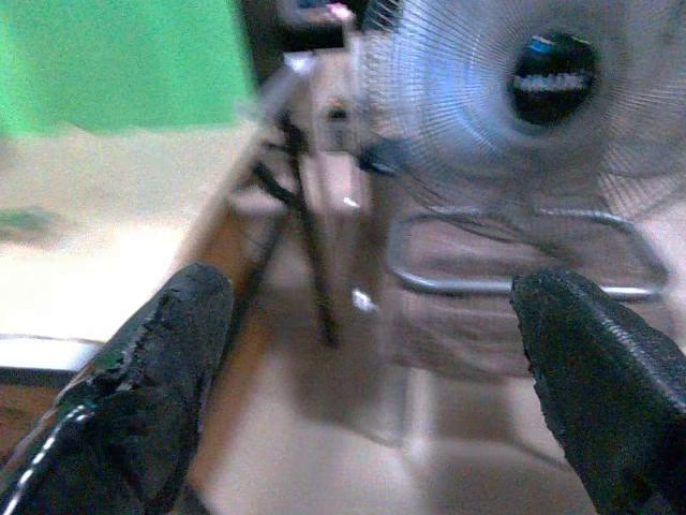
Q: Tell me the distance from the camera to point column 607, row 218.
(1) 29.9 cm (2) 13.8 cm (3) 64.5 cm
A: 3
Q: How far away does point column 606, row 260 sit from the point where this was shot?
(1) 64.4 cm (2) 13.5 cm (3) 6.2 cm (4) 29.5 cm
A: 1
Q: Which lies at a shorter distance from the camera: point column 556, row 126 or point column 649, row 447?
(1) point column 556, row 126 (2) point column 649, row 447
A: 2
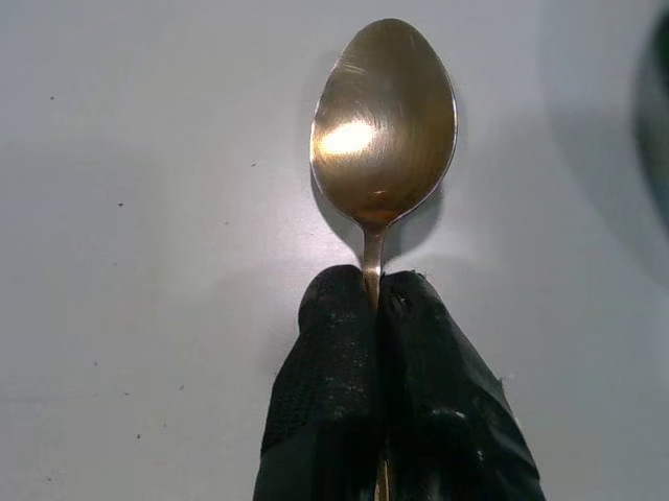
Q: Tell me the distance from the camera to point column 206, row 77.
(1) 18.6 cm (2) 12.1 cm
A: 2
Q: How far away does point column 180, row 279 sit from the point where this was shot?
(1) 7.4 cm (2) 4.8 cm (3) 11.5 cm
A: 3
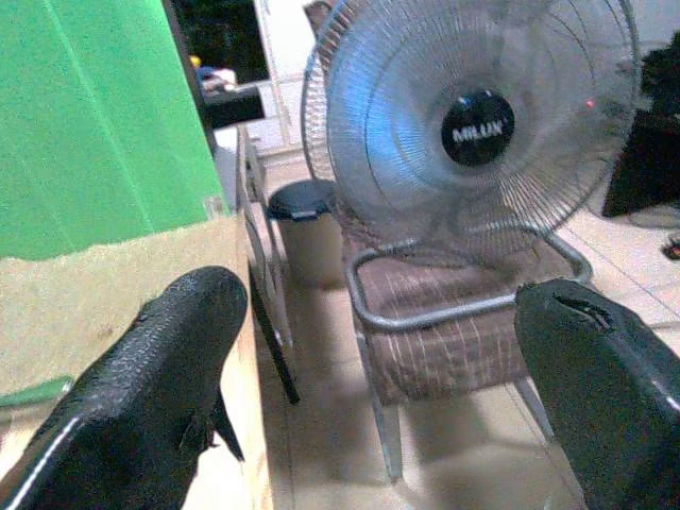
Q: Tell me the distance from the camera to point column 181, row 227.
(1) 42.3 cm (2) 9.2 cm (3) 19.7 cm
A: 1
Q: How far away does point column 512, row 39 sit from the point where this was shot?
(1) 34.7 cm (2) 50.3 cm
A: 2
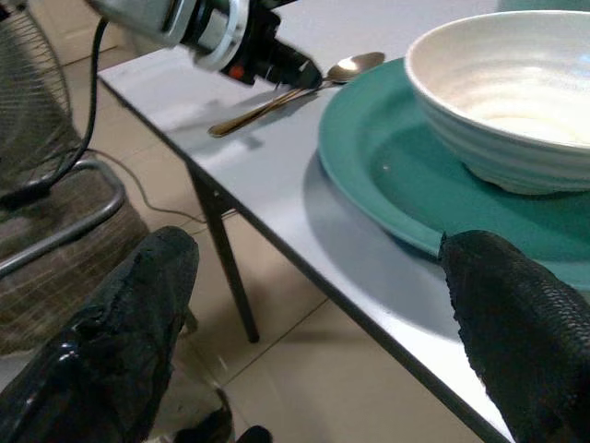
Q: Tell me the distance from the camera to point column 547, row 274.
(1) 3.8 cm (2) 7.0 cm
A: 2
Q: How far away does point column 313, row 186 sit from the point where this was shot?
(1) 25.6 cm (2) 66.6 cm (3) 41.3 cm (4) 15.9 cm
A: 1
